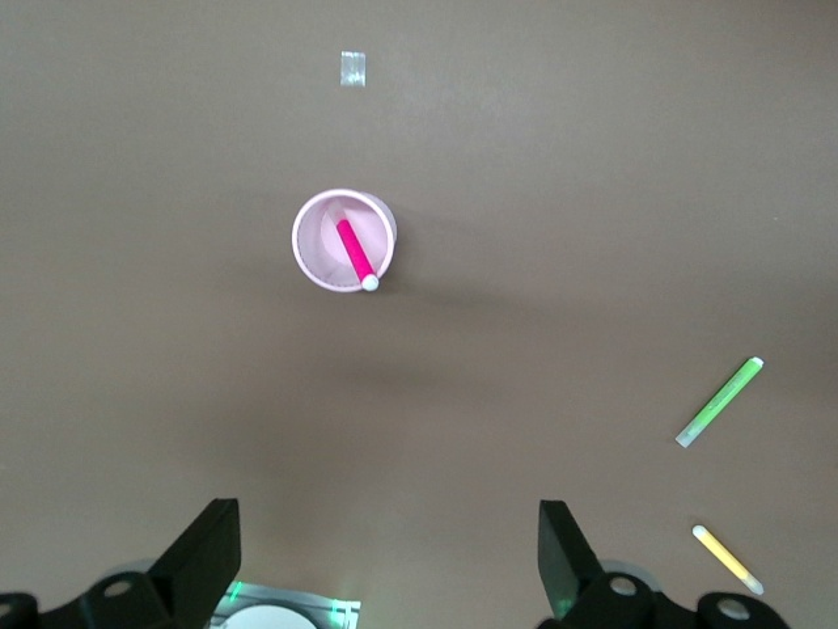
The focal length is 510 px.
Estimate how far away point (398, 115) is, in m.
0.512
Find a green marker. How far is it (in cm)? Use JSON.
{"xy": [749, 370], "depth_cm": 56.6}
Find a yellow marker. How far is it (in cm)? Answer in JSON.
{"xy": [699, 531], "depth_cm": 63.2}
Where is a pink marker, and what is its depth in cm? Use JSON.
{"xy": [364, 271], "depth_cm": 45.1}
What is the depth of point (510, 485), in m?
0.626
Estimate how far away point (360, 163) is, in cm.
52.5
